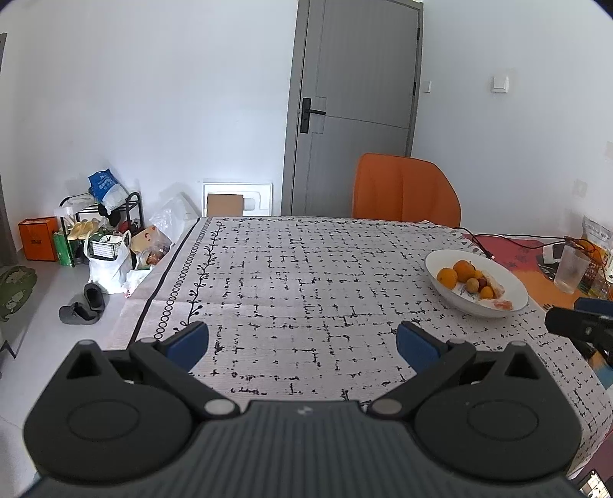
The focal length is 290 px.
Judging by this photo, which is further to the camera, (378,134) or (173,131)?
(378,134)

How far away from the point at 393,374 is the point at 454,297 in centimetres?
16.8

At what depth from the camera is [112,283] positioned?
146.2cm

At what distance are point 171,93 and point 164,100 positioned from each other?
0.216 ft

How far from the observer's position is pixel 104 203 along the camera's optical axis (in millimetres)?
1485

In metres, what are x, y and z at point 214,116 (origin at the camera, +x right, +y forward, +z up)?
(-0.569, 1.593, 0.883)

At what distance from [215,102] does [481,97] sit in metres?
1.54

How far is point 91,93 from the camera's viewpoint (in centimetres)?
131.2

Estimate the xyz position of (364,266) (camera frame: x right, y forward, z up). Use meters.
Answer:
(0.107, 0.495, -0.019)

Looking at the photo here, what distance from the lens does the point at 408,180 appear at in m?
1.00

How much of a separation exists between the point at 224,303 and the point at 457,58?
1.75 meters

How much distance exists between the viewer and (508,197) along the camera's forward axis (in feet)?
3.27

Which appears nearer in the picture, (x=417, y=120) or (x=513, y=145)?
(x=513, y=145)

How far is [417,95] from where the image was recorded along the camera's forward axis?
5.402 ft

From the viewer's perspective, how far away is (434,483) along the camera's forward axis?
0.113ft

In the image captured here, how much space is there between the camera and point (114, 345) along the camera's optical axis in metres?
0.27

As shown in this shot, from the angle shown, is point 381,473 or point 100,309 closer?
point 381,473

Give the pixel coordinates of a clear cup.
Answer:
(573,270)
